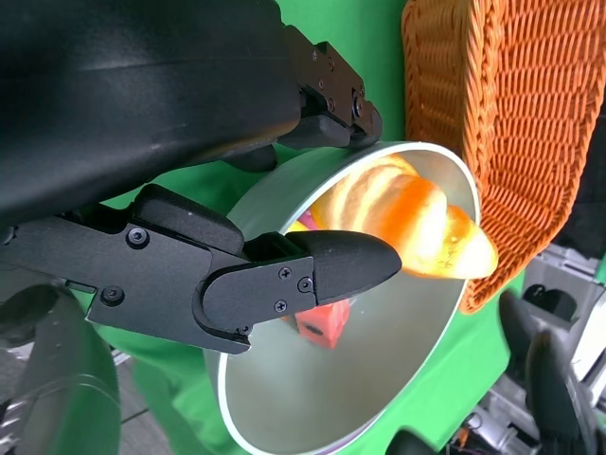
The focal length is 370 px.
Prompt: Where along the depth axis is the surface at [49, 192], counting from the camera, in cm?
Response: Approximately 6.2cm.

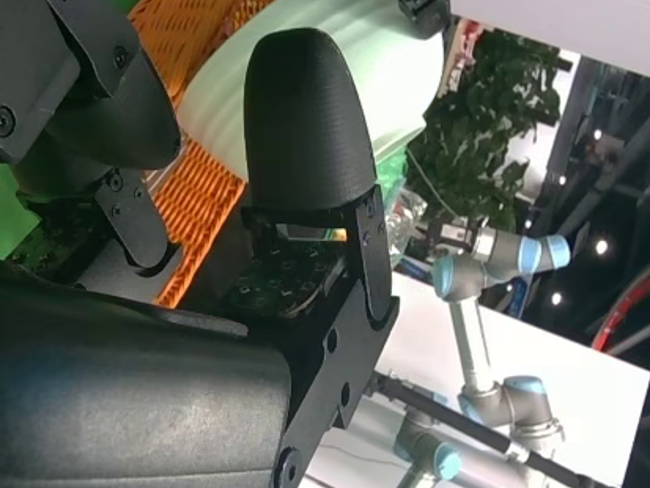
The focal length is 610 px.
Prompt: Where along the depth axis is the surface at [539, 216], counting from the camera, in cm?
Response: Approximately 571.8cm.

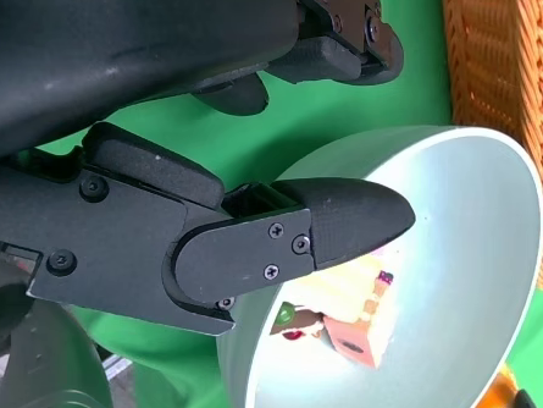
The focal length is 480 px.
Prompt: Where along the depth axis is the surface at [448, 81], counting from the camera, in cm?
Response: Approximately 31.9cm.

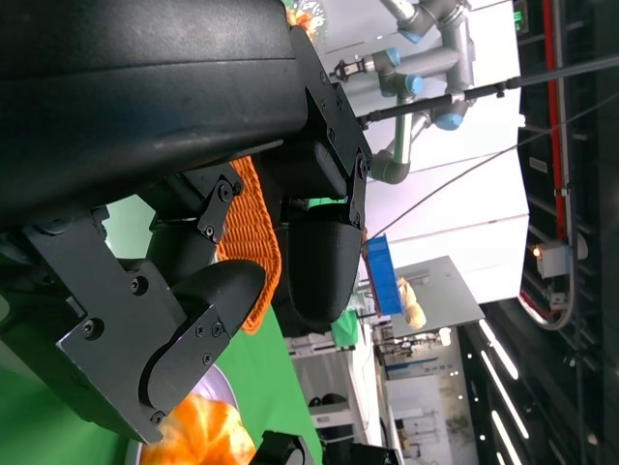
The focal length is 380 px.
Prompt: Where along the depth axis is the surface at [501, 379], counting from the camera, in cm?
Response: Approximately 527.5cm.

